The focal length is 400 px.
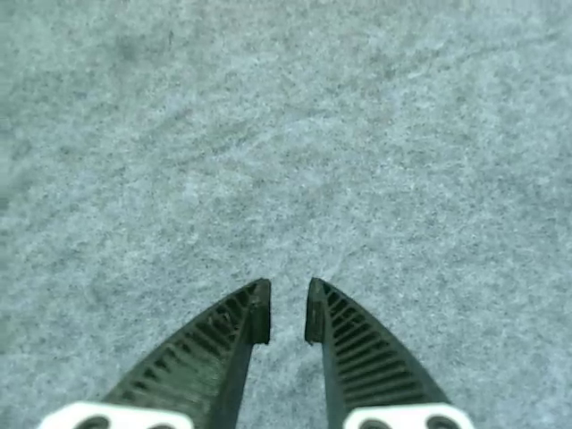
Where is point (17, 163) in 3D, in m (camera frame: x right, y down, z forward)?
(-0.118, -0.022, 0.171)

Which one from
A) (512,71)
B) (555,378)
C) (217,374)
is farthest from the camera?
(512,71)

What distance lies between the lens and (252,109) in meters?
0.172

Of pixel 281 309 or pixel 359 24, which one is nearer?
pixel 281 309

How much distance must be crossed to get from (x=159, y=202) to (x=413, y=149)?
106mm

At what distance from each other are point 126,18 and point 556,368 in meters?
0.227

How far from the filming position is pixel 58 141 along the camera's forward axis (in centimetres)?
17.2

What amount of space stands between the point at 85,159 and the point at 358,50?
12.5 cm

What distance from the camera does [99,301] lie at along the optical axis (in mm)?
156

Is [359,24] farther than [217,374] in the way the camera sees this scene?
Yes

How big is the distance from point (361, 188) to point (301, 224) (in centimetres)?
2.8

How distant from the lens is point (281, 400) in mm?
146

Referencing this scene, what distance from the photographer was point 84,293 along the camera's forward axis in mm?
157

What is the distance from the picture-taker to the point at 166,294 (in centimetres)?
15.6

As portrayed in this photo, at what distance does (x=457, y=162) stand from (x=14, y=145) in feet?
0.608

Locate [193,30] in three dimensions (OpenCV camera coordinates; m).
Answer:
(-0.046, -0.082, 0.181)

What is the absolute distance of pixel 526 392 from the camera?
14.3 cm

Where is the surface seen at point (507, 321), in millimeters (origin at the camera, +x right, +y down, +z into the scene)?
(77, 39, 149)

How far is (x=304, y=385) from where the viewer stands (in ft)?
0.481

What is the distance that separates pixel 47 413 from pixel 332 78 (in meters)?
0.172

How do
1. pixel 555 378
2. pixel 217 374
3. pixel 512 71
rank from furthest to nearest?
pixel 512 71
pixel 555 378
pixel 217 374

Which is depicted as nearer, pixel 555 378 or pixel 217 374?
pixel 217 374

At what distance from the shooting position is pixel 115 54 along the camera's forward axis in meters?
0.180
